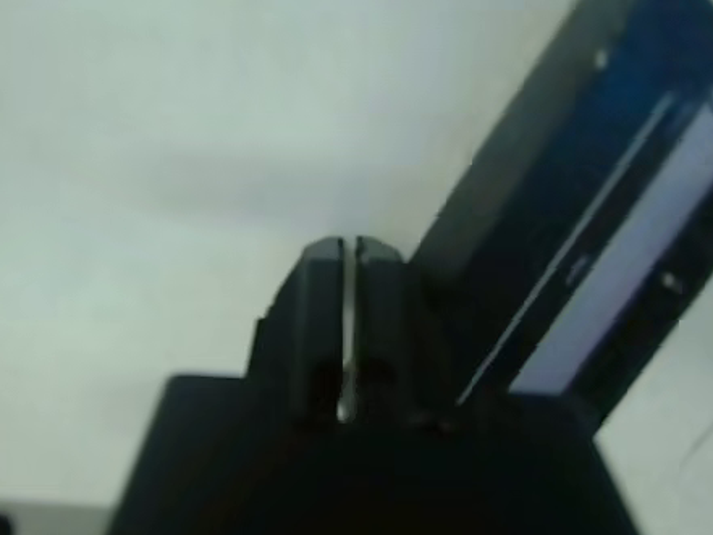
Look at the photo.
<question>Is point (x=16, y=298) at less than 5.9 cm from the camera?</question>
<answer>No.</answer>
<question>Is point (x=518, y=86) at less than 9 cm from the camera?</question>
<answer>No.</answer>
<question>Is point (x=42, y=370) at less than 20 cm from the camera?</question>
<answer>Yes.</answer>
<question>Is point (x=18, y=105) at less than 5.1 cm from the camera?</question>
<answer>No.</answer>
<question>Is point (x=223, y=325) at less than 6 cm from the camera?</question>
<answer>No.</answer>
